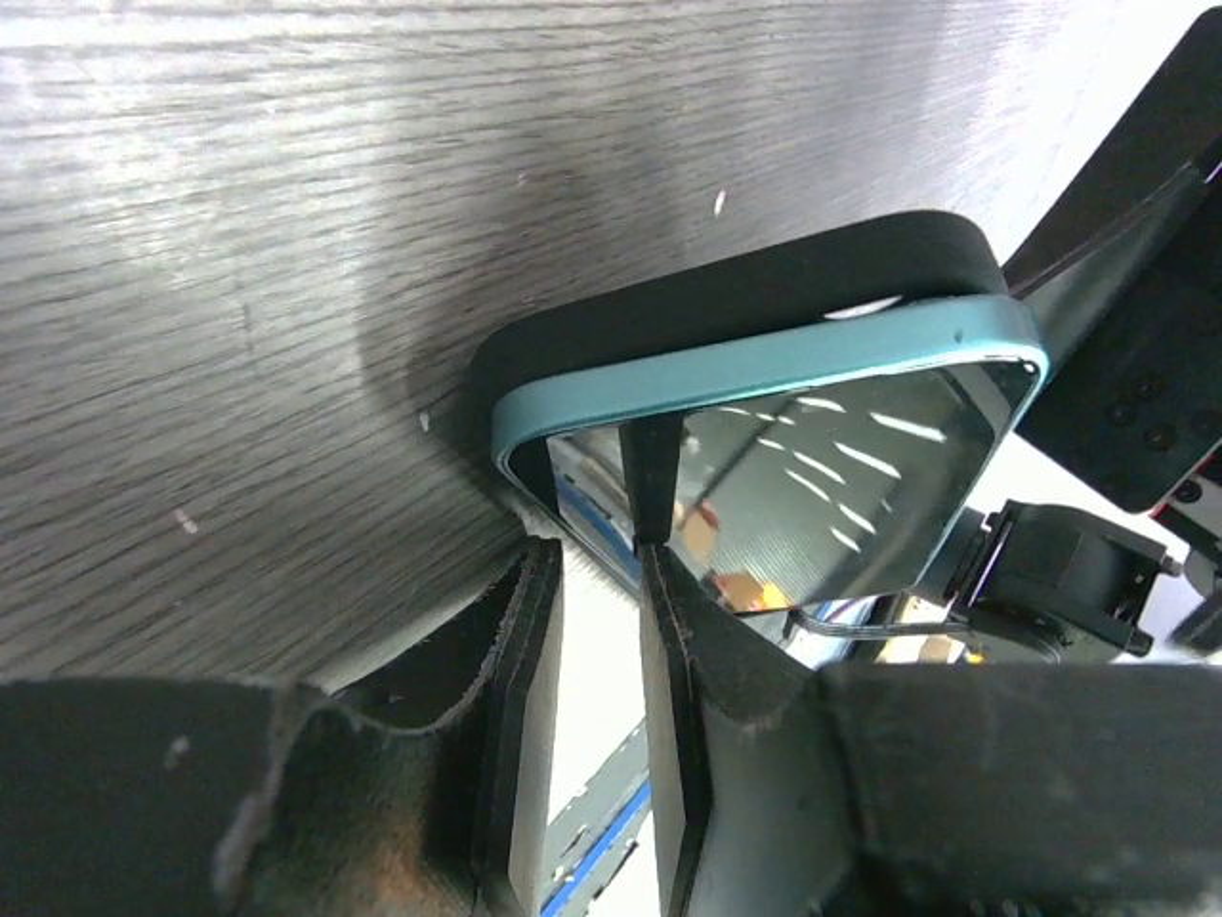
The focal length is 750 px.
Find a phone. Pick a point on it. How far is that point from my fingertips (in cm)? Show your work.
Where the fingertips would meet: at (596, 554), depth ≈ 14.9 cm
Phone: at (837, 438), depth ≈ 11.0 cm
Forward = object depth - fingertip depth = 11.0 - 14.9 = -3.9 cm
Right of the fingertips ≈ 3.6 cm
Down from the fingertips ≈ -2.2 cm
Straight-line distance = √(forward² + right² + down²) = √((-3.9)² + 3.6² + (-2.2)²) = 5.7 cm
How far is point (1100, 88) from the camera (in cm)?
51.9
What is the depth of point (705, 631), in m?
0.094
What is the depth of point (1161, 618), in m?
0.360
